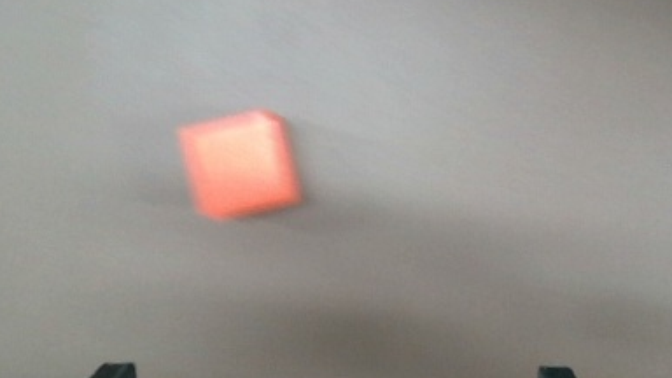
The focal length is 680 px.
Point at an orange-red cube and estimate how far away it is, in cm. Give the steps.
Position in the image: (242, 174)
Edges: (190, 177), (290, 154)
Size in the image = sqrt((290 - 190)**2 + (177 - 154)**2) = 103 px
True size ~ 5.6 cm
Distance from the camera = focal length * true size / size in the image = 680 * 5.6 / 103 = 37.0 cm
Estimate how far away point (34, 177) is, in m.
0.407
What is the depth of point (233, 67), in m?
0.416
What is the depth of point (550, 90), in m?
0.433
